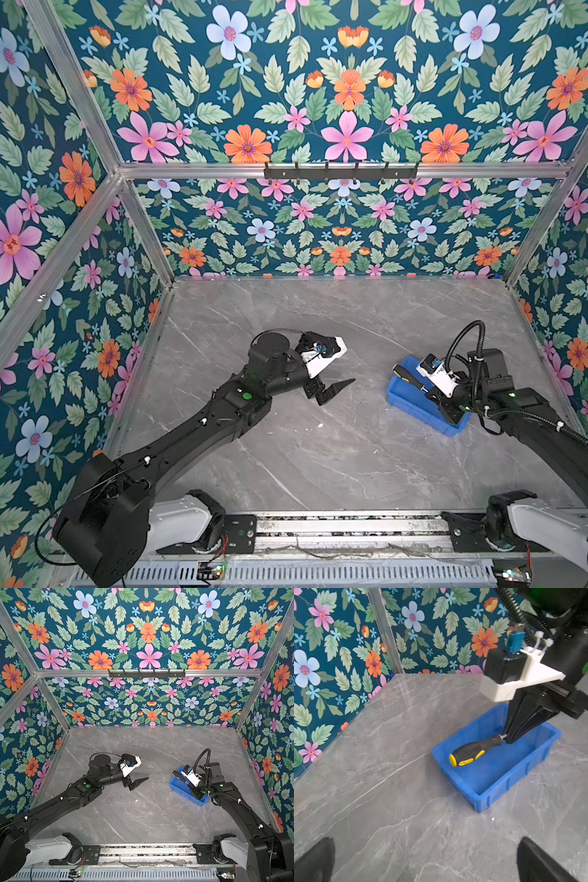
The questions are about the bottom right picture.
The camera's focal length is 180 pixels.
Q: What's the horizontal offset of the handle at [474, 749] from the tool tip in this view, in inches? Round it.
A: Right 3 inches.
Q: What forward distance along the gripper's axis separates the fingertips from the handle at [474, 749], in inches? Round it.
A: 7 inches.
